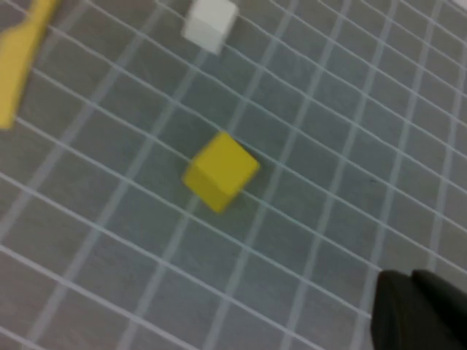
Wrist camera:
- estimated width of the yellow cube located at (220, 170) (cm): 4.7
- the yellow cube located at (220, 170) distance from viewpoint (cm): 29.5
